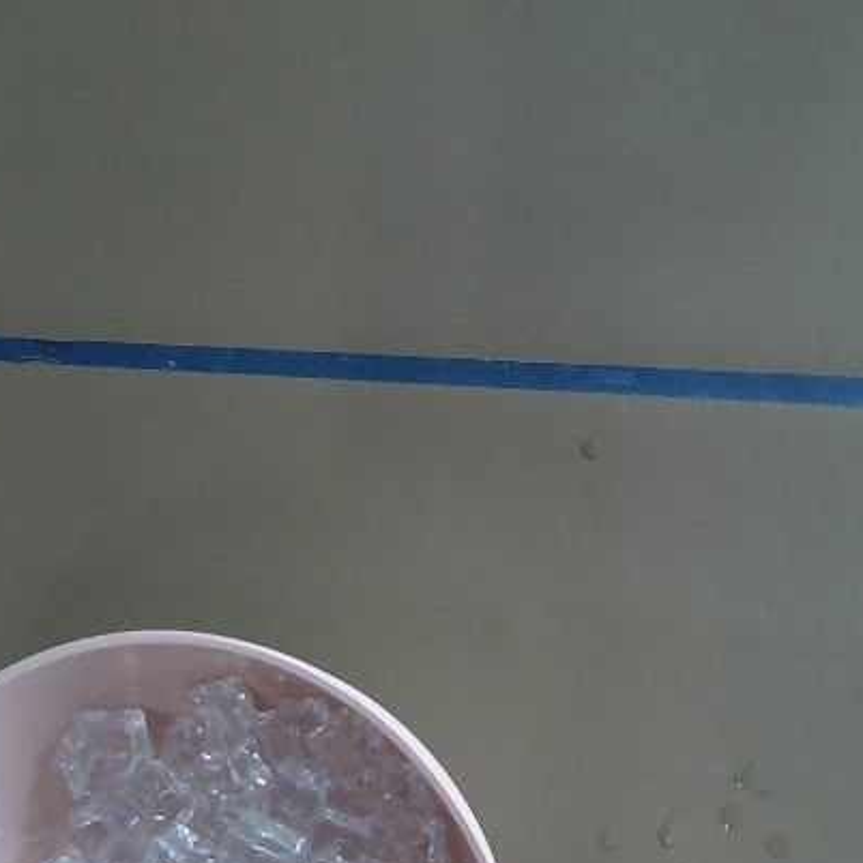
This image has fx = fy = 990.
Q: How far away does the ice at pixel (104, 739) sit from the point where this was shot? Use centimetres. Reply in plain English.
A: From the lens, the ice at pixel (104, 739) is about 33.1 centimetres away.
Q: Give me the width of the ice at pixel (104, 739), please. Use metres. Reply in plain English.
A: The breadth of the ice at pixel (104, 739) is about 0.031 metres.
